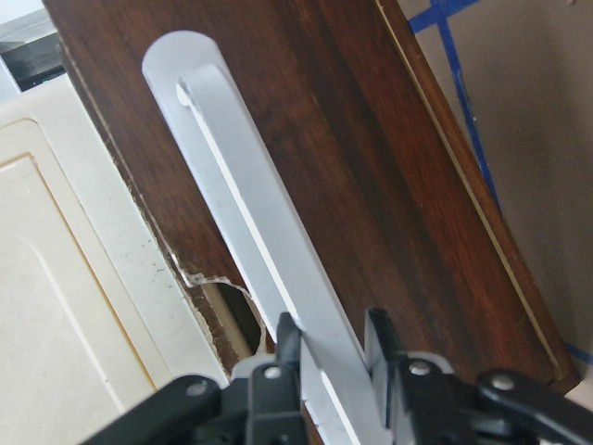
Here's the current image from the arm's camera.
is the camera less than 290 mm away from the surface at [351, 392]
yes
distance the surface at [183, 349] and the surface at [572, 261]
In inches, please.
9.2 in
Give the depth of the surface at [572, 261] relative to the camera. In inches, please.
10.0 in
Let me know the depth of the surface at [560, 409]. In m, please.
0.092 m
